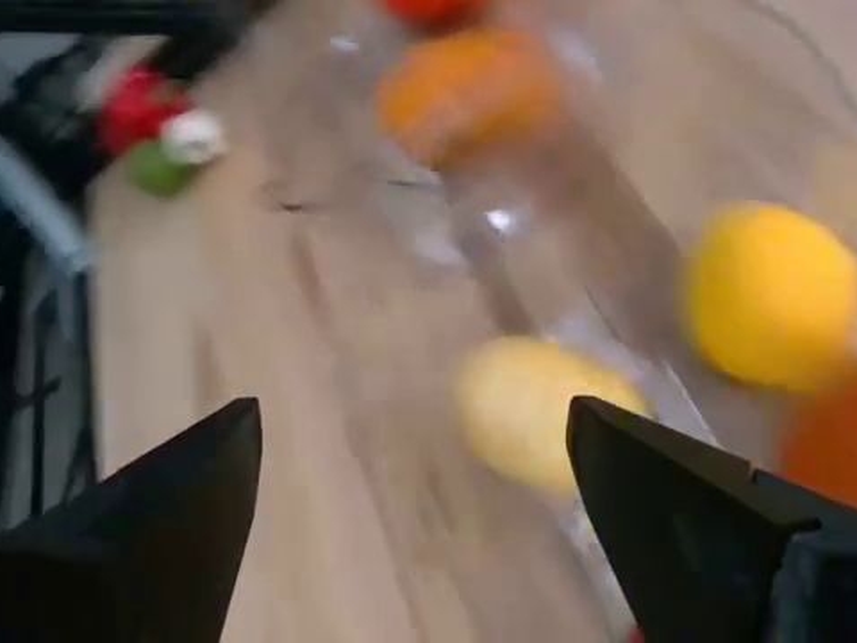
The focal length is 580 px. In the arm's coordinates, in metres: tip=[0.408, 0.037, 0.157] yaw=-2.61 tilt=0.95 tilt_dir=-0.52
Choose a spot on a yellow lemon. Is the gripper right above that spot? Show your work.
Yellow lemon: at (777, 297)
Going straight down, the gripper lands at: (630, 509)
Gap right in the picture: about 0.065 m
Gap up in the picture: about 0.057 m
Picture right, in the arm's axes = (cos(yaw), sin(yaw)) = (cos(-2.61), sin(-2.61)) = (-0.862, -0.507)
Picture up, in the arm's axes = (-sin(yaw), cos(yaw)) = (0.507, -0.862)
Move = gap right * picture right + gap up * picture up = 0.065 * (-0.862, -0.507) + 0.057 * (0.507, -0.862) = (-0.027, -0.082) m
Target = tip + move = (0.408, 0.037) + (-0.027, -0.082) = (0.381, -0.045) m
Length of the move = sqrt((-0.027)^2 + (-0.082)^2) = 0.086 m
Lined up (within 0.02 m)? 0.086 >= 0.02, so no
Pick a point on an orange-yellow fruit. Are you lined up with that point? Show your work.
Orange-yellow fruit: at (468, 97)
Going straight down, the gripper lands at: (630, 509)
Gap right in the picture: about -0.026 m
Gap up in the picture: about 0.179 m
Picture right, in the arm's axes = (cos(yaw), sin(yaw)) = (cos(-2.61), sin(-2.61)) = (-0.862, -0.507)
Picture up, in the arm's axes = (-sin(yaw), cos(yaw)) = (0.507, -0.862)
Move = gap right * picture right + gap up * picture up = -0.026 * (-0.862, -0.507) + 0.179 * (0.507, -0.862) = (0.113, -0.141) m
Target = tip + move = (0.408, 0.037) + (0.113, -0.141) = (0.521, -0.104) m
Length of the move = sqrt(0.113^2 + (-0.141)^2) = 0.181 m
Lined up (within 0.02 m)? 0.181 >= 0.02, so no
